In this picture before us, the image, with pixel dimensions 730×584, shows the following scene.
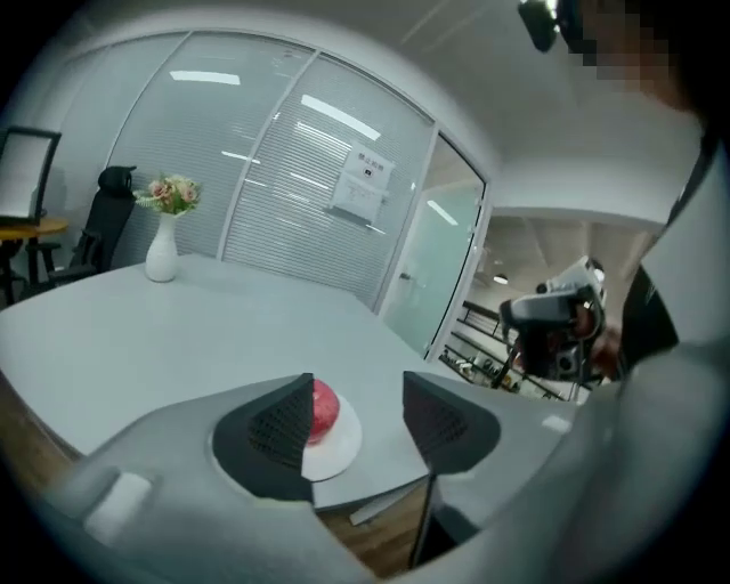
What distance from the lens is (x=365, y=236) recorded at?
1163 mm

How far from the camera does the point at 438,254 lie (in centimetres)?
168.2

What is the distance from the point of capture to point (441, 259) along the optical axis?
1711mm

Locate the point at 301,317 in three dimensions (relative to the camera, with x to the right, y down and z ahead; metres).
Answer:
(-0.197, 0.087, 0.525)

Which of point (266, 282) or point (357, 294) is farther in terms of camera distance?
point (357, 294)

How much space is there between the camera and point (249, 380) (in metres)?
0.224

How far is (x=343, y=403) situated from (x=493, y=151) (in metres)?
2.806

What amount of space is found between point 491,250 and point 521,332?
17.973ft

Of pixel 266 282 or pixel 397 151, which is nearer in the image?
pixel 266 282

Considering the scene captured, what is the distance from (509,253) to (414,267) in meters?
4.221

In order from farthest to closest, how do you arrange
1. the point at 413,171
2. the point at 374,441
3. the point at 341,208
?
the point at 413,171 > the point at 341,208 > the point at 374,441

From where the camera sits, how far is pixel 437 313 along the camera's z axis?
6.061 feet

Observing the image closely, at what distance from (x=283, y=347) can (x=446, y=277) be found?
1.822m

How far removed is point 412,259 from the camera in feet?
5.240

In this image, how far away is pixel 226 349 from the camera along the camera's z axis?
0.858 ft

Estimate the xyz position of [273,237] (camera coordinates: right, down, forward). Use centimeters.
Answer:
(-53.8, -31.2, 93.1)

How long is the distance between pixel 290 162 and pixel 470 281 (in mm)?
1986

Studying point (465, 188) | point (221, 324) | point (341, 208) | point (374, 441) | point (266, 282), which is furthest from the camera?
point (465, 188)

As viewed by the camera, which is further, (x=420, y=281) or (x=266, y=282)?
(x=420, y=281)

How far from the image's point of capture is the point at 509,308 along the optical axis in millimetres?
146

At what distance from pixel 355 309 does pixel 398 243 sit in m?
0.703

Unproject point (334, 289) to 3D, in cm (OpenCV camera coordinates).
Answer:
(-19.3, -0.7, 112.9)

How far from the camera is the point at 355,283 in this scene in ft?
4.013
